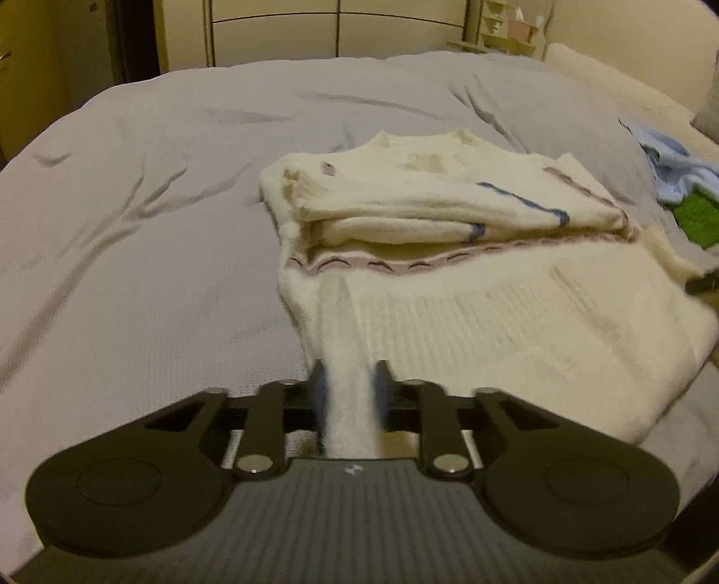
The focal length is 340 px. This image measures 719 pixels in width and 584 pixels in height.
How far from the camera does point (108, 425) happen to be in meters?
0.149

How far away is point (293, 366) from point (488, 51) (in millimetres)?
2089

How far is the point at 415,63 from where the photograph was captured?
0.945 metres

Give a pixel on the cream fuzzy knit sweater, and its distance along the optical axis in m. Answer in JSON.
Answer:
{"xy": [450, 288], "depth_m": 0.233}

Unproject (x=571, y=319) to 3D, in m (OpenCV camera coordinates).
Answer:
(0.161, 0.022, 0.211)

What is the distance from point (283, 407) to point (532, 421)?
0.069 metres

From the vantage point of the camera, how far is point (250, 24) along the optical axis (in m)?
1.534

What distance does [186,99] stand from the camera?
1.902ft

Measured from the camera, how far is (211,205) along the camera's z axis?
1.121 feet

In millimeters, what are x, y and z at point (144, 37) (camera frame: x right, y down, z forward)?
(-1922, -2315, 1955)

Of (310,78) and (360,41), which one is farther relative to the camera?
(360,41)

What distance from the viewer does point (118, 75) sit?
6.858 ft

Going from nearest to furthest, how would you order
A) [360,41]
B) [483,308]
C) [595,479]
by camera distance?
[595,479] < [483,308] < [360,41]

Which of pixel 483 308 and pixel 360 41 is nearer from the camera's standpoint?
pixel 483 308

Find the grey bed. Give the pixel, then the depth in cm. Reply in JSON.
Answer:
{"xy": [135, 225], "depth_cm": 30.1}

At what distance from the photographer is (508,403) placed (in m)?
0.087

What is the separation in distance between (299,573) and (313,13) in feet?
7.705

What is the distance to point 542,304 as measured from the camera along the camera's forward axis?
220 millimetres

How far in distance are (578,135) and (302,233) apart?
1.968 ft
